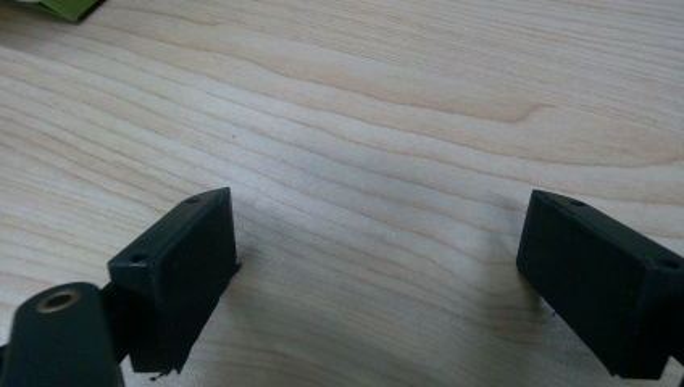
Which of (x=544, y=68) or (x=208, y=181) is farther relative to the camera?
(x=544, y=68)

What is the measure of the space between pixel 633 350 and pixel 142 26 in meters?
0.190

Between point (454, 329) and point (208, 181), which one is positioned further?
point (208, 181)

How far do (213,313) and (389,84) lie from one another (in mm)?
98

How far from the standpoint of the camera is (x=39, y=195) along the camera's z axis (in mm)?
111

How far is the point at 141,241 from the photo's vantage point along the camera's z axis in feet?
0.205

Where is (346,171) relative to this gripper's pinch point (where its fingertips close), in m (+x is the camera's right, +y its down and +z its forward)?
(-0.007, -0.016, 0.002)

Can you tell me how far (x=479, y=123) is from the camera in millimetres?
123

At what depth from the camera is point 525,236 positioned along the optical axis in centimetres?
8.6

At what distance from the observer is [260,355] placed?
8.9 centimetres

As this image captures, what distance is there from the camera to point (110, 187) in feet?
0.369

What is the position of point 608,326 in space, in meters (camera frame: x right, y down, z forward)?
(0.051, 0.025, 0.066)

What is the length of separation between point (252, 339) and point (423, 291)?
0.048 meters

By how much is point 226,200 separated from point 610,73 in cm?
14.9

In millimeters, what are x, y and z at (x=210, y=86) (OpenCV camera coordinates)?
(-49, -41, 132)

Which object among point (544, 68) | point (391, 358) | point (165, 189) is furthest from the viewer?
point (544, 68)

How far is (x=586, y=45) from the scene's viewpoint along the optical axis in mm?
141

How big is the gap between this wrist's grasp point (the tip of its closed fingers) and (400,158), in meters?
0.023

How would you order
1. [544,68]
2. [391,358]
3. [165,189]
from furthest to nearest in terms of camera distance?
[544,68] → [165,189] → [391,358]

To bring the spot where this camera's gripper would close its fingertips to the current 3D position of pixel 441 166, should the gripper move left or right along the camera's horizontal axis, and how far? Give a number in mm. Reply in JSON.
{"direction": "right", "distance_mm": 24}

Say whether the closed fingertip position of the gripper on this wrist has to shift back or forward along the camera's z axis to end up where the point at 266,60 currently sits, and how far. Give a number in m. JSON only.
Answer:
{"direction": "forward", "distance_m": 0.026}

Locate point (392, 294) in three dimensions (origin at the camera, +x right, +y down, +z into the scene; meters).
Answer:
(0.014, 0.027, 0.096)

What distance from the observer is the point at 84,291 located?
5.6 cm

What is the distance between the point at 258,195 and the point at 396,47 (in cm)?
8.2

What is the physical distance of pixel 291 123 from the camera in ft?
0.406

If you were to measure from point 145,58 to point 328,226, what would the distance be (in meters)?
0.104

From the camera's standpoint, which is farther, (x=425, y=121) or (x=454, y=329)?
(x=425, y=121)
